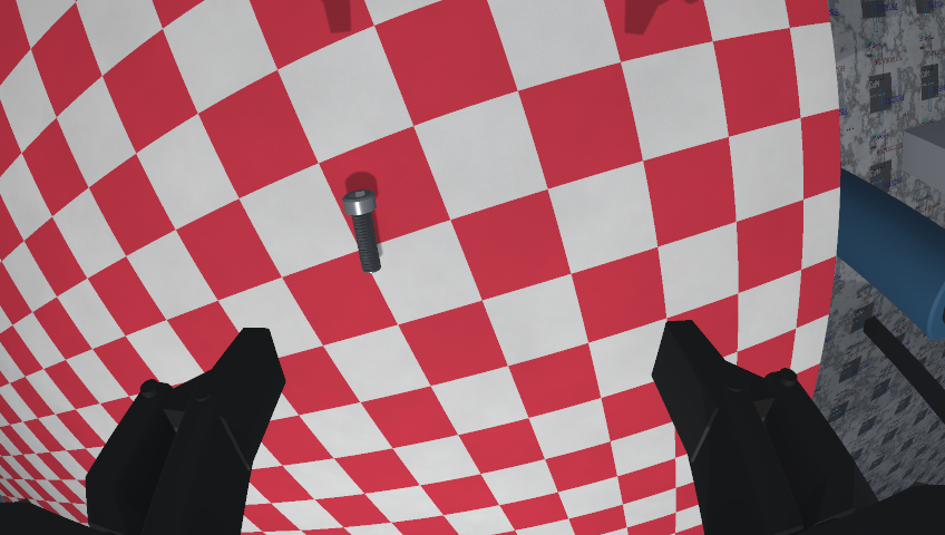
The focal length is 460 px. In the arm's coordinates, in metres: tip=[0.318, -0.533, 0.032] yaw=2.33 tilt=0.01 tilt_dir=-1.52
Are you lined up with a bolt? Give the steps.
Bolt: pixel (363, 226)
Where the gripper would land: (466, 190)
Error right in the image ≈ -0.049 m
Error up in the image ≈ -0.013 m
Image right, in the arm's axes = (cos(yaw), sin(yaw)) = (cos(2.33), sin(2.33)) = (-0.688, 0.725)
Image up, in the arm's axes = (-sin(yaw), cos(yaw)) = (-0.725, -0.688)
Move = error right · image right + error up · image up = -0.049 · (-0.688, 0.725) + (-0.013) · (-0.725, -0.688) = (0.043, -0.027) m
Target = tip + move = (0.318, -0.533) + (0.043, -0.027) = (0.361, -0.560) m
Distance to move = √(0.043² + (-0.027)²) = 0.051 m
Lined up (within 0.02 m)? 0.051 ≥ 0.02, so no
